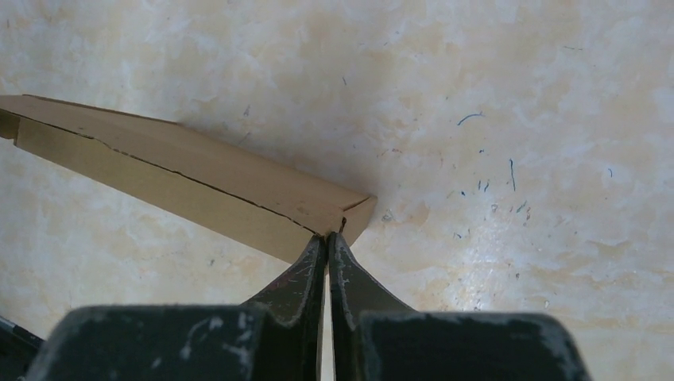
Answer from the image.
the surface at x=498, y=165 depth (from camera) - 0.264 metres
depth of the surface at x=392, y=75 - 0.277 metres
camera depth of the surface at x=187, y=25 - 0.313 metres
the surface at x=420, y=98 camera distance - 0.274 metres
the surface at x=295, y=147 z-depth - 0.299 metres
measured depth of the surface at x=615, y=329 - 0.254 metres
real distance the surface at x=187, y=25 to the surface at x=392, y=75 - 0.195 metres
the surface at x=498, y=205 distance from viewpoint - 0.266 metres
